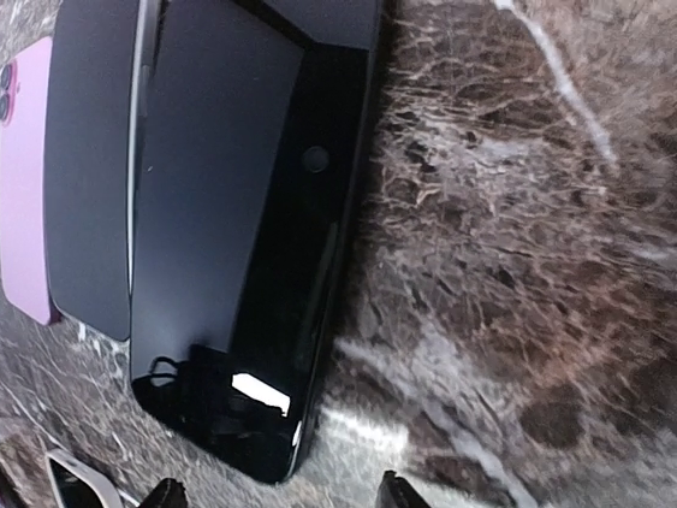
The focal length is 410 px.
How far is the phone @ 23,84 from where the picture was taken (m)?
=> 0.166 meters.
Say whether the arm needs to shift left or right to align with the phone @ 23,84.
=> Left.
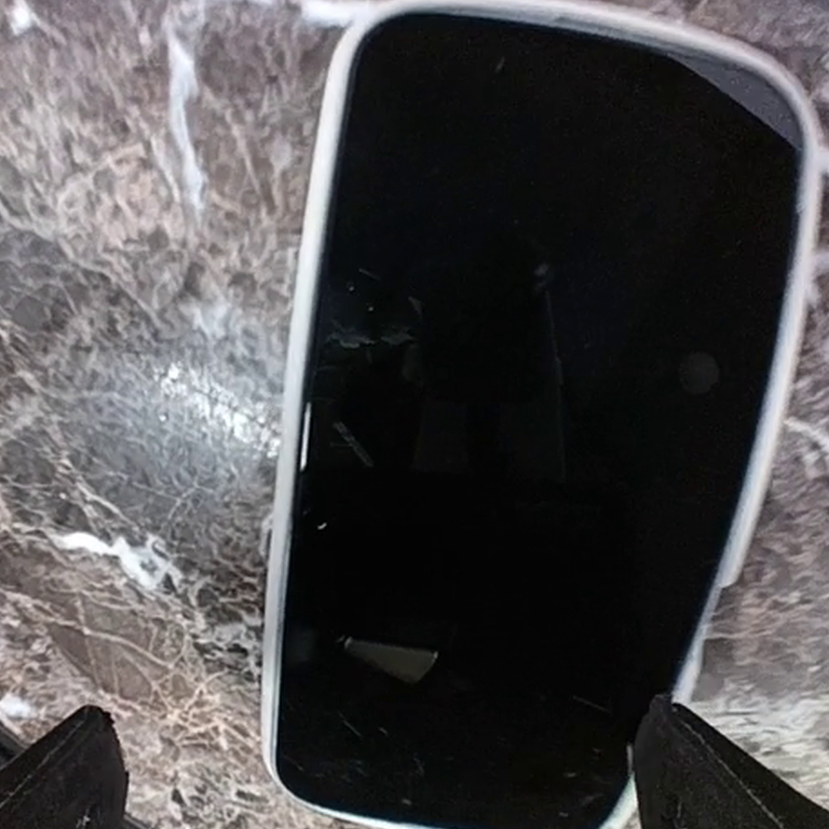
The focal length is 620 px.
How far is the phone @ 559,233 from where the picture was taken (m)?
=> 0.083 meters.
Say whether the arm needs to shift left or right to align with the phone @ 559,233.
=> Right.
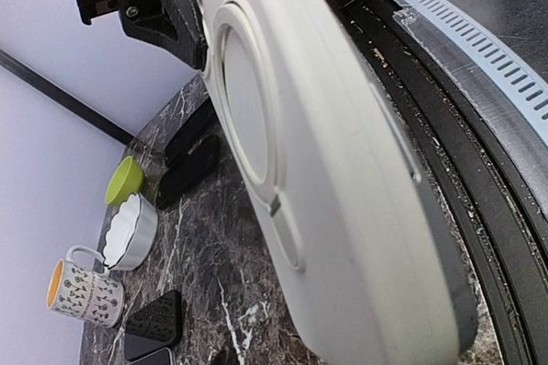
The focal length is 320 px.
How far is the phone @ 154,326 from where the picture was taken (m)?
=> 0.361 meters.
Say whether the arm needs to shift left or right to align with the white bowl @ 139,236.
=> Left.
